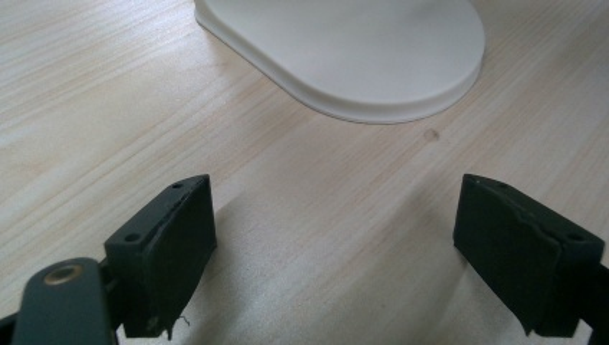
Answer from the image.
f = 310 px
Question: How far is point <40, 52> from me, looking through this camera?
A) 0.074 m
B) 0.151 m
C) 0.036 m
D) 0.017 m
Answer: B)

Question: What is the depth value of point <224, 138>?
A) 0.045 m
B) 0.076 m
C) 0.128 m
Answer: C)

Question: Give the depth of point <16, 171> relative to the camera.
A) 0.120 m
B) 0.252 m
Answer: A)

Question: Point <477, 204> further away than point <333, 199>?
A) No
B) Yes
Answer: A)

Question: Is point <346, 35> more remote from the camera than point <236, 250>?
A) No
B) Yes
Answer: B)

Question: If you measured straight from point <40, 52> to point <236, 250> with a ruler, what would you get?
A) 0.308 m
B) 0.662 m
C) 0.067 m
D) 0.143 m
Answer: D)

Question: What's the as-the-crow-flies distance from point <224, 138> to point <16, 171>?
A) 0.081 m
B) 0.134 m
Answer: A)

